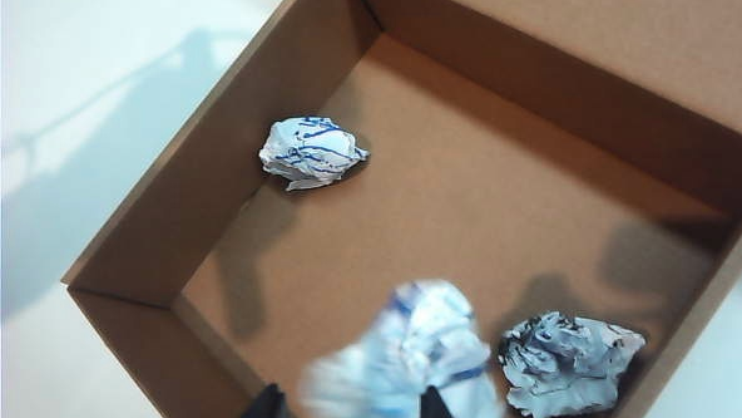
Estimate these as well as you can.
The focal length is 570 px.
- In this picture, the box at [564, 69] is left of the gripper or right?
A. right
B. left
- A
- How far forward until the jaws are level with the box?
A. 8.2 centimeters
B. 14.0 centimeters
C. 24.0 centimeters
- B
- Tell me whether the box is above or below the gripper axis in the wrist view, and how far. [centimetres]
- Up 0.9 centimeters
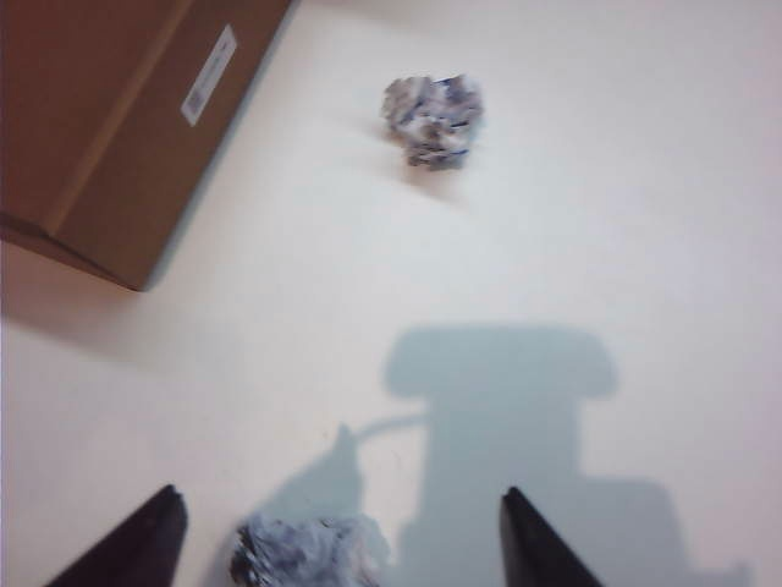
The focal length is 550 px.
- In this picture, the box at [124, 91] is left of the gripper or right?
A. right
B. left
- B
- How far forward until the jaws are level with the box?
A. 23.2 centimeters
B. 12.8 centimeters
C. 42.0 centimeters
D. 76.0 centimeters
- B
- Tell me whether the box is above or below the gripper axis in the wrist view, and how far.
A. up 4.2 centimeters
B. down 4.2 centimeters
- A
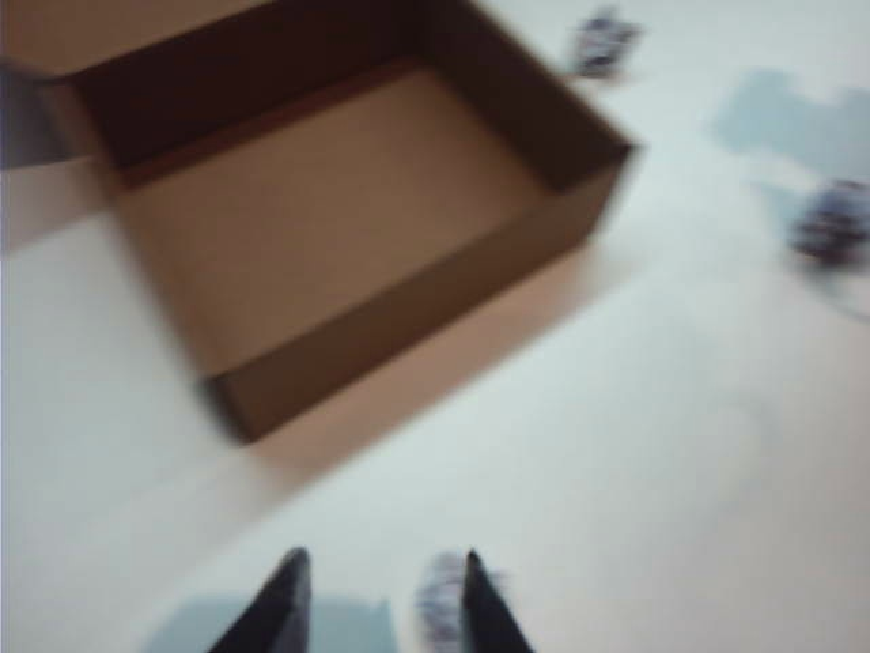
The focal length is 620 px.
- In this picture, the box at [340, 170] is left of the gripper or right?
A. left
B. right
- A
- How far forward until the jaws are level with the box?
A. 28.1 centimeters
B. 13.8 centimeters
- A
